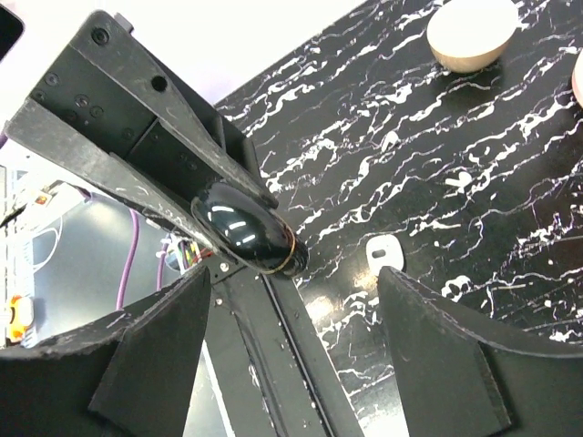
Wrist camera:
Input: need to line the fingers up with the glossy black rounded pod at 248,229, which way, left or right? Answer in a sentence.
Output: To bring the tool in line with the glossy black rounded pod at 248,229, nudge it left.
